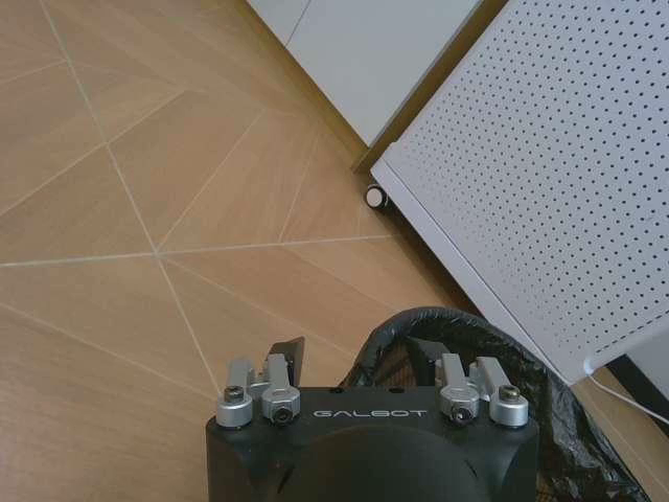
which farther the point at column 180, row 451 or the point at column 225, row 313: point at column 225, row 313
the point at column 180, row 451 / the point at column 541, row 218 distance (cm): 61.9
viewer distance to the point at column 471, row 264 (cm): 75.9
